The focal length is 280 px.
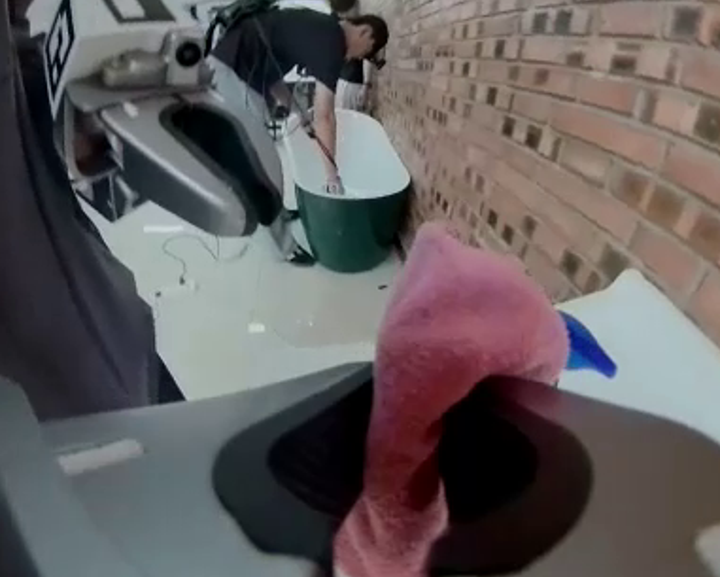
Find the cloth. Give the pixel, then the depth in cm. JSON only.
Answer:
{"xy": [450, 352], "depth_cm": 7.7}

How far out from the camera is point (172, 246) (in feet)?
5.71

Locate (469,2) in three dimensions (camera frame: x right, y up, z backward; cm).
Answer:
(30.0, 82.8, -53.7)

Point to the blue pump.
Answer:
(584, 349)

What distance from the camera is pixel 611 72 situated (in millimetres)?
252

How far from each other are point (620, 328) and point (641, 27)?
0.43 metres

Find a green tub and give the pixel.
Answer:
[342,193]

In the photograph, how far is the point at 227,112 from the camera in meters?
0.16

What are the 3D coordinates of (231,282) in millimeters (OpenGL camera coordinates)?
(-701, 15, -1544)

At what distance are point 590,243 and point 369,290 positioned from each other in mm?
1176

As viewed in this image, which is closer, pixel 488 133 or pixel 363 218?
pixel 488 133

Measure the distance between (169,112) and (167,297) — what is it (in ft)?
5.29

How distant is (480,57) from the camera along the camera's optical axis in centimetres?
57.1

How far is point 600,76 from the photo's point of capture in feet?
0.90

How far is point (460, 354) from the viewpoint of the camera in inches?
2.99

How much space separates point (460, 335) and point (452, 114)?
969 millimetres

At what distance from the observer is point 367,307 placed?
1440 millimetres

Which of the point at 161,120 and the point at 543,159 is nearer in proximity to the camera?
the point at 161,120

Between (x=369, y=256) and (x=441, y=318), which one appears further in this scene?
(x=369, y=256)

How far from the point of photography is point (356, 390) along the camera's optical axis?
0.10m
